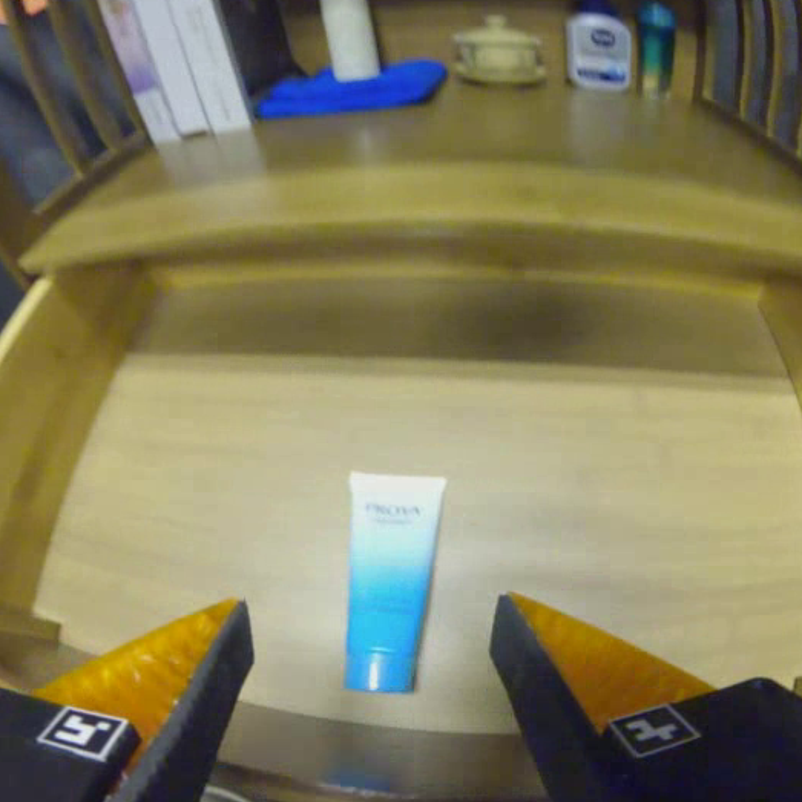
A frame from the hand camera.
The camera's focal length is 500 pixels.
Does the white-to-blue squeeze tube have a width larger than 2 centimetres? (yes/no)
Yes.

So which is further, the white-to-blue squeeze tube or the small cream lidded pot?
The small cream lidded pot.

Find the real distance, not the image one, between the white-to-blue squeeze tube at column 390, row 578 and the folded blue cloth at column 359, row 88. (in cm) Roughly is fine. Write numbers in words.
Forty-one centimetres.

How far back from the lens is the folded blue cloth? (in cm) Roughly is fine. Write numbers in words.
Thirty-two centimetres.

